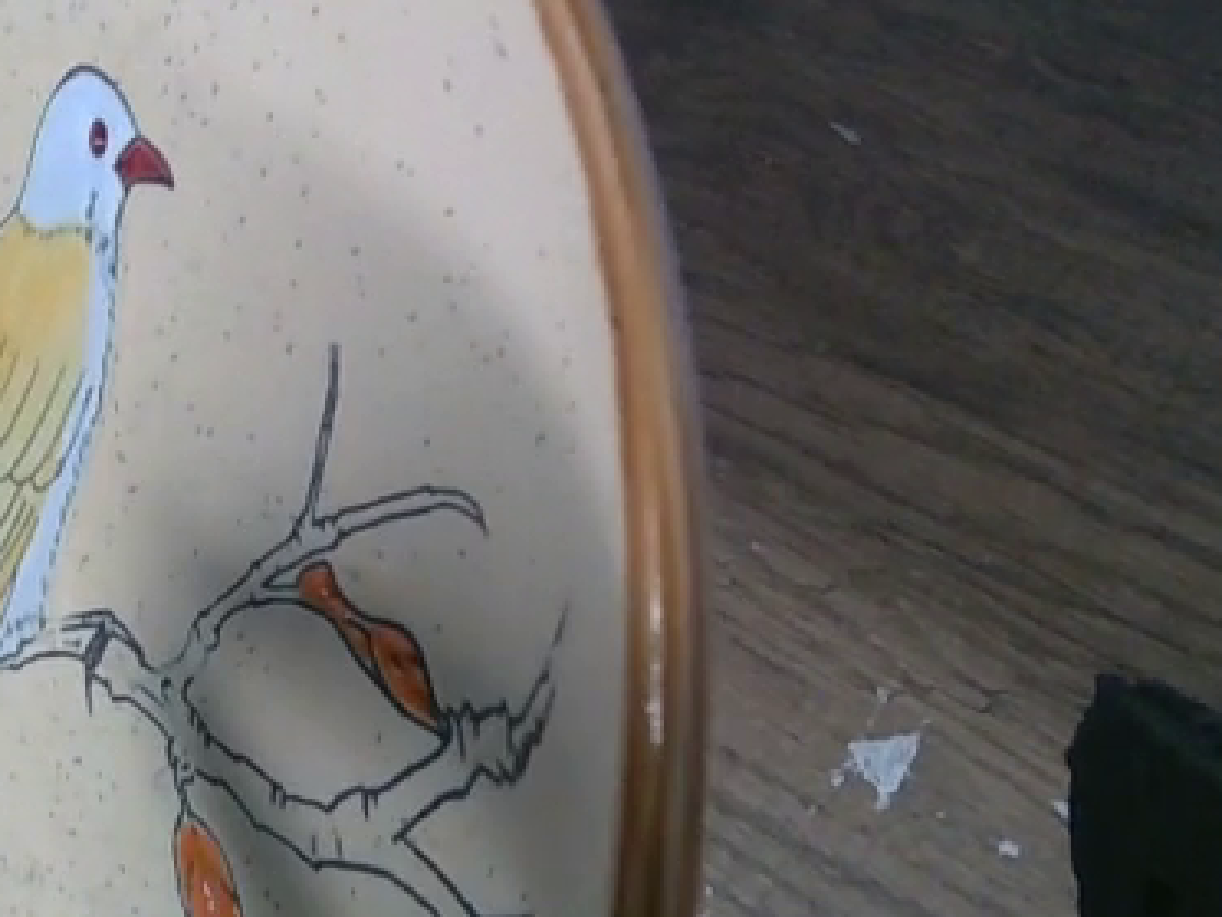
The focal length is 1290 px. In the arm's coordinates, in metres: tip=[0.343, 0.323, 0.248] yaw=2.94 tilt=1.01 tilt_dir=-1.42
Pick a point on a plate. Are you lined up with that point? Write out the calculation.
Plate: at (149, 195)
Where the gripper would land if lowered straight down: (497, 758)
Error right in the image ≈ -0.024 m
Error up in the image ≈ 0.046 m
Image right, in the arm's axes = (cos(yaw), sin(yaw)) = (cos(2.94), sin(2.94)) = (-0.980, 0.200)
Image up, in the arm's axes = (-sin(yaw), cos(yaw)) = (-0.200, -0.980)
Move = error right * image right + error up * image up = -0.024 * (-0.980, 0.200) + 0.046 * (-0.200, -0.980) = (0.014, -0.050) m
Goal = tip + move = (0.343, 0.323) + (0.014, -0.050) = (0.357, 0.273) m
Length of the move = sqrt(0.014^2 + (-0.050)^2) = 0.052 m
Lined up (within 0.02 m)? 0.052 >= 0.02, so no
